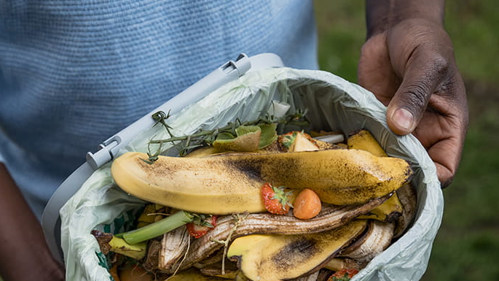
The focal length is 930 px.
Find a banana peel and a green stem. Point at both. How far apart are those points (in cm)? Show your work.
Banana peel: pixel (250, 176), depth ≈ 63.4 cm
Green stem: pixel (157, 227), depth ≈ 61.8 cm
Offset across the image ≈ 7.3 cm
Depth offset = 63.4 - 61.8 = 1.6 cm
Total distance = sqrt(offset across the image^2 + depth offset^2) = sqrt(7.3^2 + 1.6^2) = 7.5 cm
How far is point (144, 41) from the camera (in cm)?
69.8
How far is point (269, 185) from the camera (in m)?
0.63
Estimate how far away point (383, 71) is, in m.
0.73
